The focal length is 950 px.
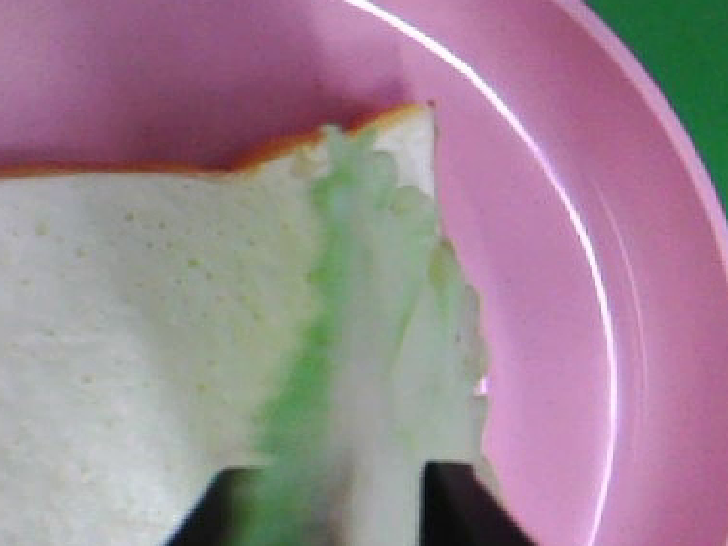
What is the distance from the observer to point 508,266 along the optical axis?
0.653ft

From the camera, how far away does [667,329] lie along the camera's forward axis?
0.200 m

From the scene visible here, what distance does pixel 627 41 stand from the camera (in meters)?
0.210

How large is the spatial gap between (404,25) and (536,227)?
1.98 inches

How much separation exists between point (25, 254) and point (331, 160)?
0.177ft

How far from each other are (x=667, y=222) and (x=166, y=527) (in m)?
0.112

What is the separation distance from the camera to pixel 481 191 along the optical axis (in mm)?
194

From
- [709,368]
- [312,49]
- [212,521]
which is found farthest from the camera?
[709,368]

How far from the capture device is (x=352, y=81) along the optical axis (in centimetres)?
18.0

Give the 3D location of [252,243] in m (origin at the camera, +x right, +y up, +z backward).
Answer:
(-0.019, 0.005, -0.162)

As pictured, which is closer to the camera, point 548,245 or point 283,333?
point 283,333

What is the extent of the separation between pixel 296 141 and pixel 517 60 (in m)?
0.046

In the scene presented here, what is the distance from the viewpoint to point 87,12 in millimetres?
163

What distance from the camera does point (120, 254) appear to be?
0.507 feet

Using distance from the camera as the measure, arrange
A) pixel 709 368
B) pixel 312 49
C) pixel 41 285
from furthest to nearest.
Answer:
pixel 709 368
pixel 312 49
pixel 41 285

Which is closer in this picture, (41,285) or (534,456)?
(41,285)

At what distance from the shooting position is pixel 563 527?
211 mm

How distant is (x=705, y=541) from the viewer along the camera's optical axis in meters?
0.200

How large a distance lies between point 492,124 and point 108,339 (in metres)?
0.086

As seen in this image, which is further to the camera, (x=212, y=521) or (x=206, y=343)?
(x=206, y=343)

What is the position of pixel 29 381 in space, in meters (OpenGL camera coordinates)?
(-0.054, -0.018, -0.153)

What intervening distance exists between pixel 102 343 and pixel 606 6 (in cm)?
12.9

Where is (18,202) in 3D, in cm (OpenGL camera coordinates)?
(-5.5, 1.1, -15.1)
